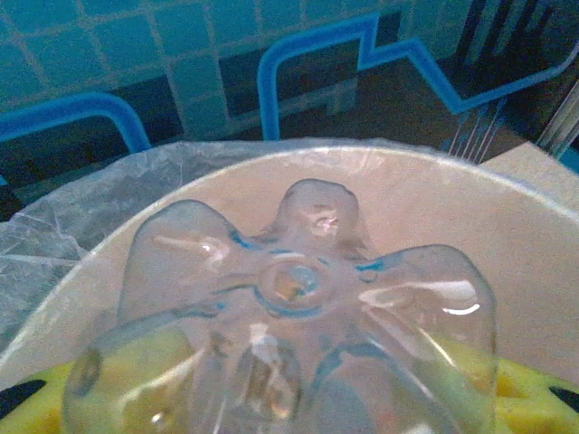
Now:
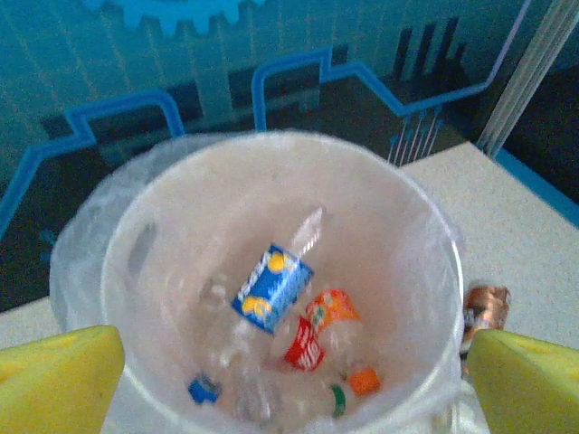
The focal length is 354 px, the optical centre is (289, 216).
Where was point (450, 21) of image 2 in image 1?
out of view
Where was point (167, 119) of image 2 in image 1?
[125, 138]
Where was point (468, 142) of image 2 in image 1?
[527, 143]
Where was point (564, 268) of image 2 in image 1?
out of view
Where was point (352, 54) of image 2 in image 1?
[405, 27]
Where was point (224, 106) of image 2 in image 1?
[216, 113]
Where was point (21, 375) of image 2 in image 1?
on the gripper
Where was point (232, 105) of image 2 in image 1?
[229, 109]
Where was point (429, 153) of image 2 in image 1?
[482, 159]
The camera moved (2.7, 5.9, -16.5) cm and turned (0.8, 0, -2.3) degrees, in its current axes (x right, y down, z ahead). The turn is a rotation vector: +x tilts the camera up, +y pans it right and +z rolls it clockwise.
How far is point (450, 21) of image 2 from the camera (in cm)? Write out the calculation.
Same point in image 1: out of view, so can't triangulate
Estimated depth ≈ 52.3 cm
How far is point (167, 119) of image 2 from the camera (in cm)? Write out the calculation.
Same point in image 1: (125, 138)
Lens distortion: small
Without the rotation = (125, 138) rotated by (-0.8, 0, 2.3) degrees = (129, 137)
Parallax in x = 129 − 167 = -38 px
Pixels from centre = 129 − 289 = -160 px
Depth = (focal length × move right − pixels from centre × move ahead) / parallax = (354 × 2.7 − (-160) × (-16.5)) / (-38) = (955.8 − 2640) / (-38) = -1684.2 / (-38) = 44.3 cm
